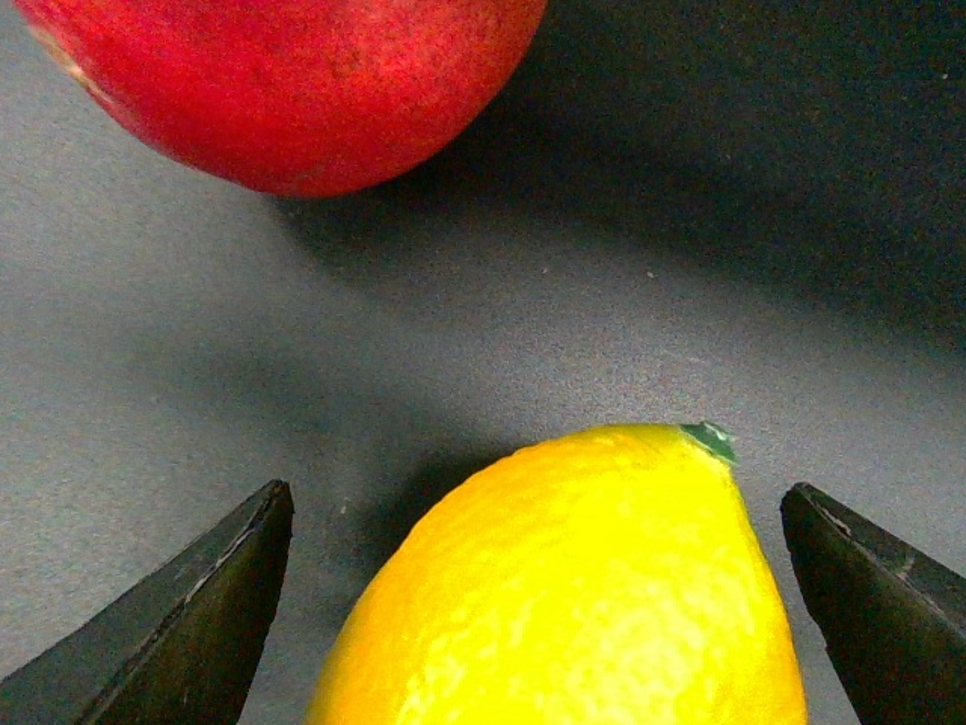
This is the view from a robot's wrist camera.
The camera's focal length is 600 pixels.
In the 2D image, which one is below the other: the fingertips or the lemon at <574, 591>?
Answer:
the lemon at <574, 591>
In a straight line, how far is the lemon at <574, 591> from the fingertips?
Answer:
35 millimeters
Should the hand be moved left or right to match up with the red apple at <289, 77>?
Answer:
left
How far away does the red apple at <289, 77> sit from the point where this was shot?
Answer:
70 millimeters
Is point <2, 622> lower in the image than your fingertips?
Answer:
yes
